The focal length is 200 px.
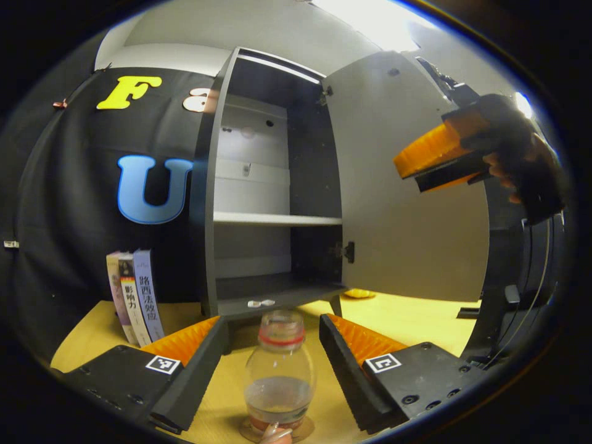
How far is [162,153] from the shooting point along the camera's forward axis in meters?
0.64

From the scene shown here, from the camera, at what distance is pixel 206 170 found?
32.3cm

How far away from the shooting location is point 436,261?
0.32 metres

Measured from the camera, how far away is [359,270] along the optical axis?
1.608 feet

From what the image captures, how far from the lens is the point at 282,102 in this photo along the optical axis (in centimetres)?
74.2

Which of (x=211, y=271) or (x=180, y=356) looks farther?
(x=211, y=271)

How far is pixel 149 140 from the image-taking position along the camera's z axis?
603 millimetres

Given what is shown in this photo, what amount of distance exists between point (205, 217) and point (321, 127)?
538 mm

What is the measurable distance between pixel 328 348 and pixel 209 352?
0.263 ft

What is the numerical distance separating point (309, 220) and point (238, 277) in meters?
0.38

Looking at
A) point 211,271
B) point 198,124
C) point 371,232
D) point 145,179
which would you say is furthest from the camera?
point 198,124

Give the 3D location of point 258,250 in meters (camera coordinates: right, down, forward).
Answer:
(-0.134, 0.116, 0.697)

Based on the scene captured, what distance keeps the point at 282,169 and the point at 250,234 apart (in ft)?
1.05

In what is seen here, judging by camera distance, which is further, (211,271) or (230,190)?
(230,190)

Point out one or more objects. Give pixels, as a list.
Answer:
- bottle (279, 369)
- coaster (303, 429)

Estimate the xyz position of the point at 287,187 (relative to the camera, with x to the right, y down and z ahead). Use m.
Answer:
(-0.034, -0.158, 0.774)

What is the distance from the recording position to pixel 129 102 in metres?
0.51

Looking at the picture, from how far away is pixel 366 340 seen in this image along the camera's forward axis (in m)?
0.10
